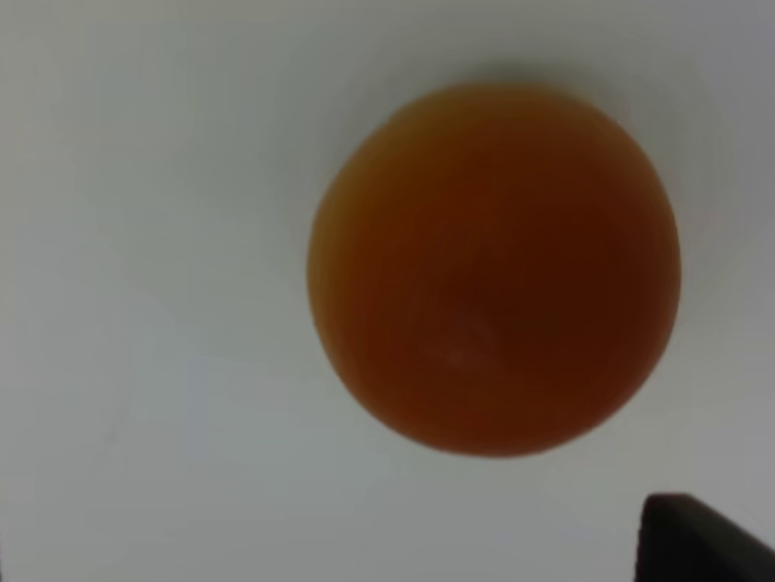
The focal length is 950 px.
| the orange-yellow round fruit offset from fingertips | 31 mm to the right, 18 mm up, 54 mm forward |
